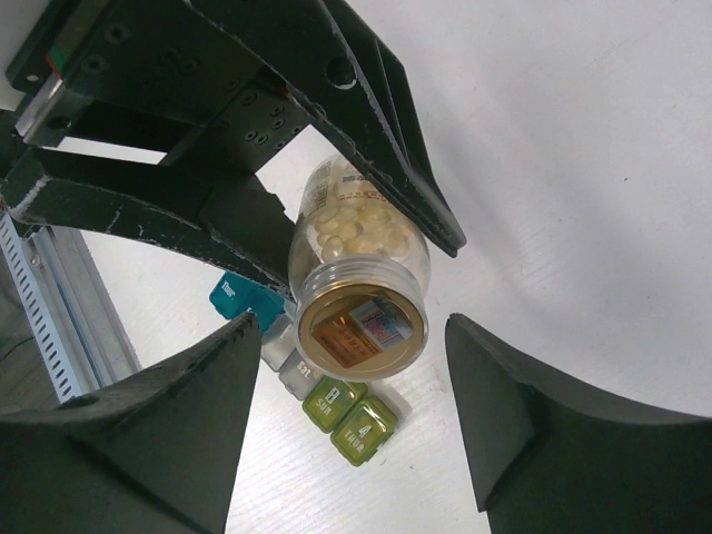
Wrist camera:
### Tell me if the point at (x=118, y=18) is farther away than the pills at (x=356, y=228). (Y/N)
N

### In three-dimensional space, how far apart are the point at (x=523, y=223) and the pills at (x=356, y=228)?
Approximately 17.4 centimeters

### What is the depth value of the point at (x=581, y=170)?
Approximately 26.3 centimeters

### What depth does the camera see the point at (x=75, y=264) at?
Approximately 44.9 centimeters

